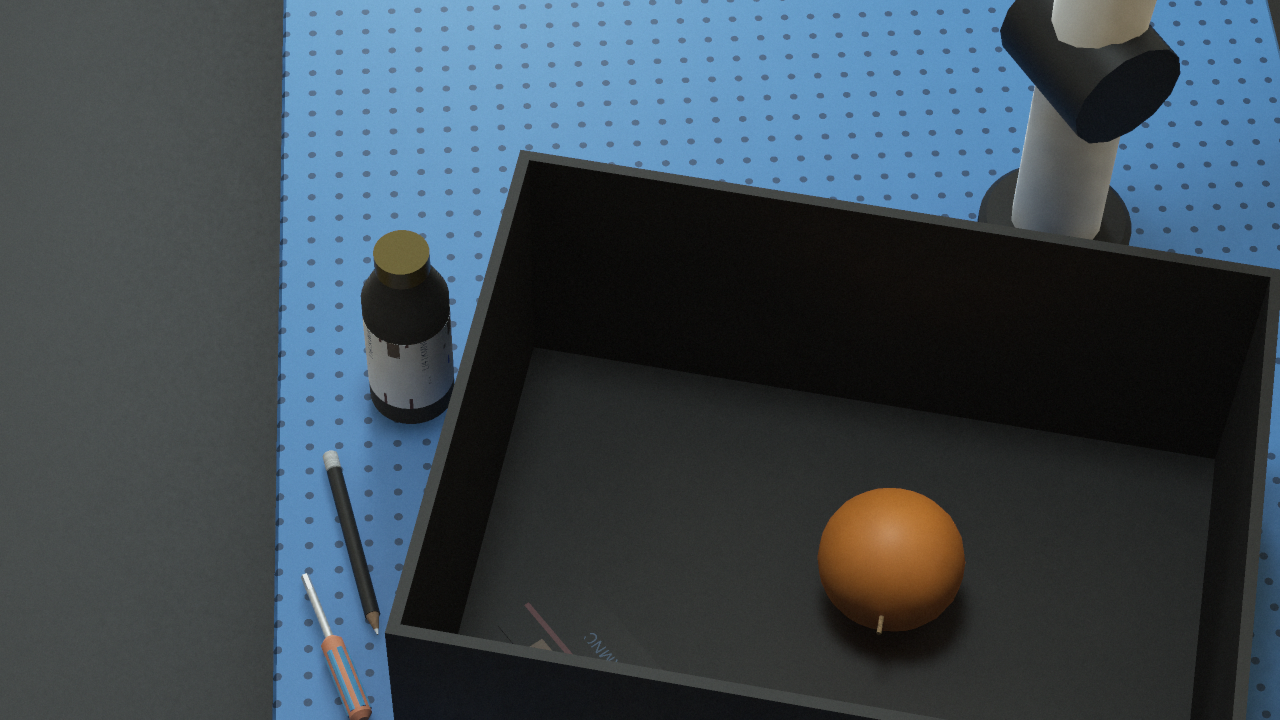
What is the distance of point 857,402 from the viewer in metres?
1.685

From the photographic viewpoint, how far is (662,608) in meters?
1.604

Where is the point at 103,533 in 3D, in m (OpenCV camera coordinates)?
(-0.432, 0.140, 2.406)

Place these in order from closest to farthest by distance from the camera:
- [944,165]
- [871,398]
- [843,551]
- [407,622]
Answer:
[407,622] → [843,551] → [871,398] → [944,165]

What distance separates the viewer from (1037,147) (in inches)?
65.01

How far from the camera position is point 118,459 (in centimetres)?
244.8

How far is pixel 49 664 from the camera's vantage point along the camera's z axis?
233.4 cm

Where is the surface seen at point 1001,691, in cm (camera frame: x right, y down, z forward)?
(19.1, 17.5, 157.7)

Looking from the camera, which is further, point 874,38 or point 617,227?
point 874,38

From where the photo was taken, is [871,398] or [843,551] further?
[871,398]

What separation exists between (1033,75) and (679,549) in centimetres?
31.9

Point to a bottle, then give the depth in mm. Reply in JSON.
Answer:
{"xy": [407, 331], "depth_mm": 1605}

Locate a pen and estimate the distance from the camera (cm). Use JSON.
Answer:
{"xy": [352, 539], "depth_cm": 162.1}

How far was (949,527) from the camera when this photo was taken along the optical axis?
1561mm

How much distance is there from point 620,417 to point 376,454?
13.8cm

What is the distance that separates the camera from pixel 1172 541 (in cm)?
163.4

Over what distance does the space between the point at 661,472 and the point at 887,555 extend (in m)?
0.167

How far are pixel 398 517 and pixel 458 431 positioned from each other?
0.171 meters

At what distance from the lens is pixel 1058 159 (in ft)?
5.399
